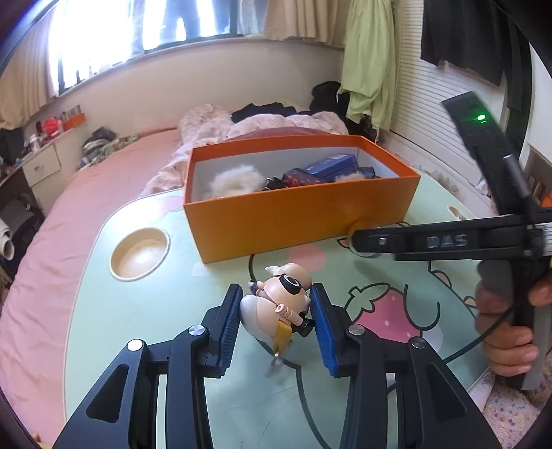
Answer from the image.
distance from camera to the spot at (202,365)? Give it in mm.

About 62 mm

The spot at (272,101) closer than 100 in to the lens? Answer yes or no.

Yes

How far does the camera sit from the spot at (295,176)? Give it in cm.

About 22.8 cm

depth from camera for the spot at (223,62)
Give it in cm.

About 96.1 cm

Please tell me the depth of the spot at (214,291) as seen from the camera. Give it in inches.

About 6.6 in

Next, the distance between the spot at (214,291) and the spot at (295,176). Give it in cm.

About 14.5 cm

